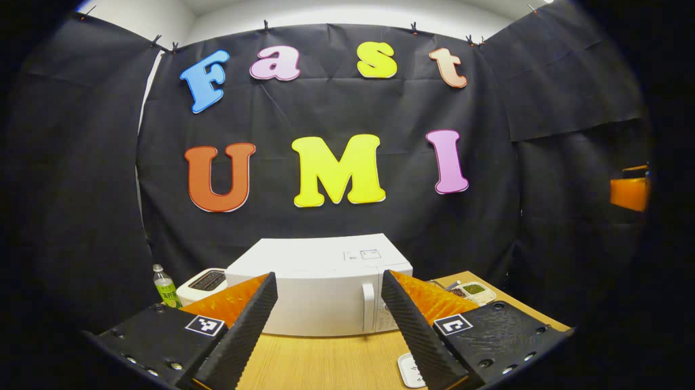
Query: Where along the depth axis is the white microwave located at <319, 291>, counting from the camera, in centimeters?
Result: Roughly 39 centimeters from the viewpoint.
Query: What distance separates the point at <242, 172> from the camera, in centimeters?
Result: 71 centimeters, roughly.
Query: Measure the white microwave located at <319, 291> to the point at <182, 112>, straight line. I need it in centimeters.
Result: Best guess: 90 centimeters.
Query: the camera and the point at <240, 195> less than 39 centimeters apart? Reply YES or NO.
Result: NO
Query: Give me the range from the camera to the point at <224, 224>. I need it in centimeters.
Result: The camera is 70 centimeters from the point at <224, 224>.
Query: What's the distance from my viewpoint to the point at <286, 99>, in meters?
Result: 0.73 meters from the camera.
